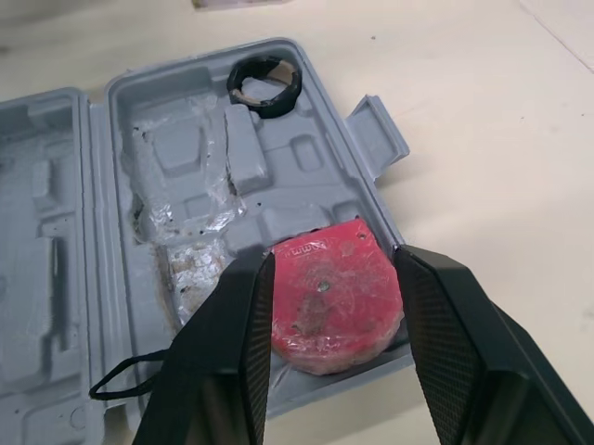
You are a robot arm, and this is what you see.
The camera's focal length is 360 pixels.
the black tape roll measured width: 1.7 inches
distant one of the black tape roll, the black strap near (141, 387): the black tape roll
